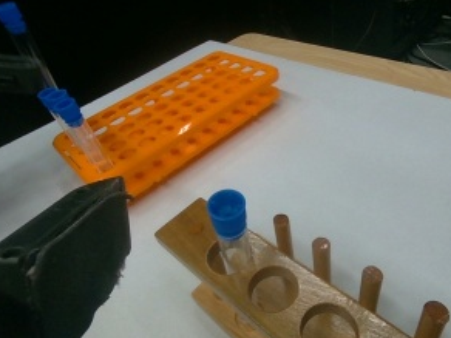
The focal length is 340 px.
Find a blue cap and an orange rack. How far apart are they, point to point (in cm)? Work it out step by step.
Blue cap: at (227, 204), depth ≈ 14.6 cm
Orange rack: at (162, 125), depth ≈ 34.7 cm
Gap in the image plane ≈ 10.5 cm
Depth gap = 34.7 − 14.6 = 20.1 cm
Straight-line distance = √(gap in the image plane² + depth gap²) = √(10.5² + 20.1²) = 22.7 cm
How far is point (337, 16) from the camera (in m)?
1.490
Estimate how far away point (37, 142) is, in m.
0.462
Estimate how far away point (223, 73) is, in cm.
42.0
